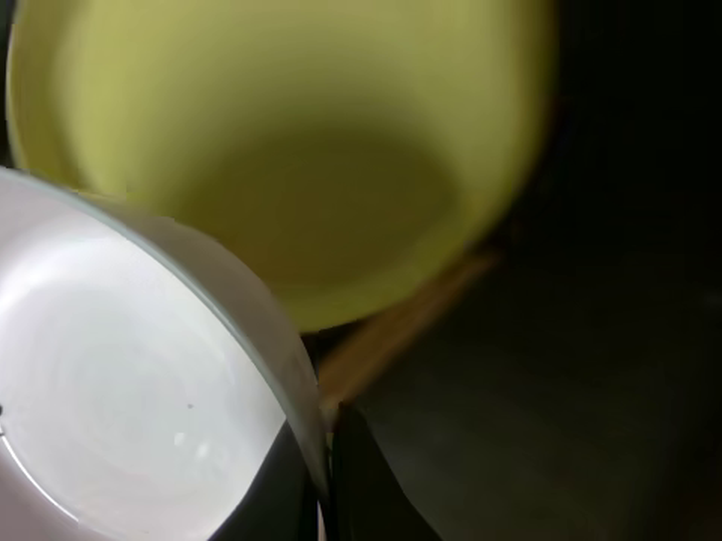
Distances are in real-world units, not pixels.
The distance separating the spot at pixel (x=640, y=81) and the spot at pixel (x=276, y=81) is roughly 14.0 cm.
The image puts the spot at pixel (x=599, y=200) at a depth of 19.2 cm.
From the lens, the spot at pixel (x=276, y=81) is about 19.5 cm away.
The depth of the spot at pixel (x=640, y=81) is 19.5 cm.
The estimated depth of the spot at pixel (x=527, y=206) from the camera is 19.2 cm.
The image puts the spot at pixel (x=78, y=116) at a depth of 19.6 cm.
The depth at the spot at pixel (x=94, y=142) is 19.6 cm.
